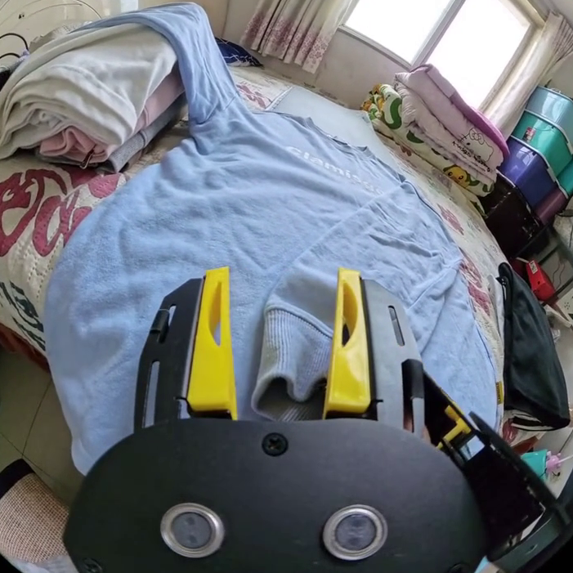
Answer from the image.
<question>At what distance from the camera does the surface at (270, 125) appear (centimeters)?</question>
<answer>42.3 cm or so.</answer>
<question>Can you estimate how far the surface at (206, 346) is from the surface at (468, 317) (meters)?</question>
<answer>Looks like 0.448 m.</answer>
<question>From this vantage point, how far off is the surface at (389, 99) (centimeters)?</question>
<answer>Estimated at 94.3 cm.</answer>
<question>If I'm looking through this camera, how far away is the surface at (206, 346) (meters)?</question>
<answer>I'd say 0.078 m.</answer>
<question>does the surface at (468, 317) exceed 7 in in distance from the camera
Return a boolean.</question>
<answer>true</answer>
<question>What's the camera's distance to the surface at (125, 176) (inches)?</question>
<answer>Close to 8.8 in.</answer>
